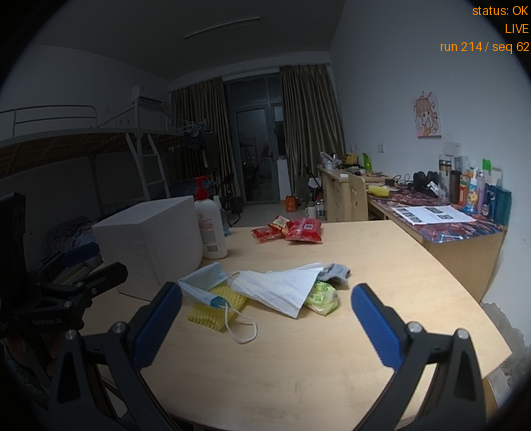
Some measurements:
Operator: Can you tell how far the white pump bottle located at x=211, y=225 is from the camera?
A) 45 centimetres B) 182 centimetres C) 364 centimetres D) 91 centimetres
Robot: A)
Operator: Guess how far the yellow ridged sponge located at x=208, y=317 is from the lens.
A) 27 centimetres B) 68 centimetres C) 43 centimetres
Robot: A)
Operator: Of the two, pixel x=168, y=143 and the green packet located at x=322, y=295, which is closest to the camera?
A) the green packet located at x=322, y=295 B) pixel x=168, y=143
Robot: A)
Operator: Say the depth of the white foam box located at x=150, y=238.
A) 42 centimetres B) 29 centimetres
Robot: B)
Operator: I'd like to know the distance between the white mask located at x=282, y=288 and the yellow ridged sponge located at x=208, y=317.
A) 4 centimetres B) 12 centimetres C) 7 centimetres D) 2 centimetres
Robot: B)
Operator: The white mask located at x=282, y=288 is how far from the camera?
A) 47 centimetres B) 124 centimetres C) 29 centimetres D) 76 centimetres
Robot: C)
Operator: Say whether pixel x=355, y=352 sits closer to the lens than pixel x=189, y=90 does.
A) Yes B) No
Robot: A)
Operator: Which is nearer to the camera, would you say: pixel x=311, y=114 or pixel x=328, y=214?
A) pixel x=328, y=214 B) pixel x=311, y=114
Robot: A)
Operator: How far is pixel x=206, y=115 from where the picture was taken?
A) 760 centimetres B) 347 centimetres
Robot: B)
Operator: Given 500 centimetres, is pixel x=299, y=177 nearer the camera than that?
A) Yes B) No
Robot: A)
